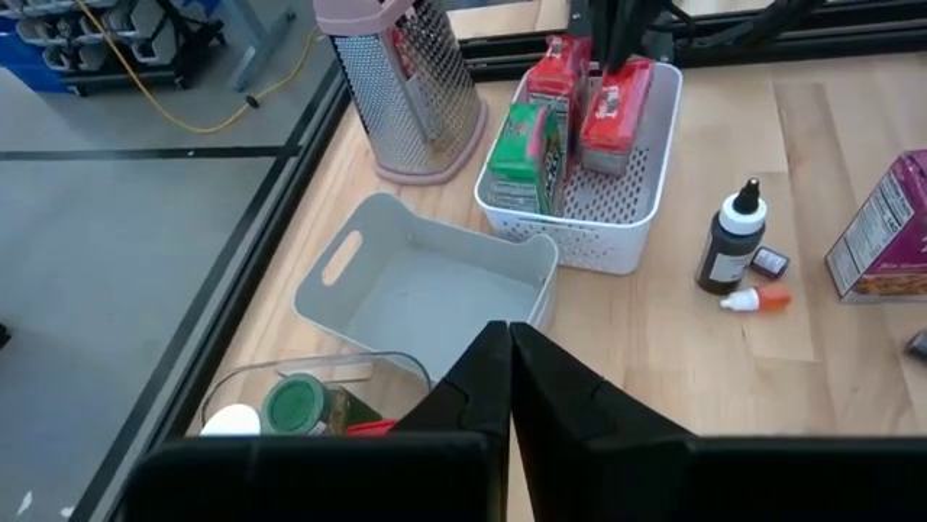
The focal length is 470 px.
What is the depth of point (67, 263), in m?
2.034
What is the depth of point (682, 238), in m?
0.427
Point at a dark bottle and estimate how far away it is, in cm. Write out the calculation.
Pixel: (739, 224)
Edges: (711, 225), (756, 247)
Size in the image = √((756 − 711)² + (247 − 225)²) = 50 px
Actual size ≈ 3.4 cm
Depth = focal length × actual size / size in the image = 470 × 3.4 / 50 = 32.0 cm
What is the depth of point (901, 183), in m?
0.284
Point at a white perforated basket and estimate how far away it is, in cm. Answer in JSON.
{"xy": [600, 229], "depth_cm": 36.4}
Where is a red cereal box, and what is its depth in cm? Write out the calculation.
Pixel: (616, 108)
Edges: (590, 105), (638, 120)
Size in the image = √((638 − 590)² + (120 − 105)²) = 50 px
Actual size ≈ 4.1 cm
Depth = focal length × actual size / size in the image = 470 × 4.1 / 50 = 38.5 cm
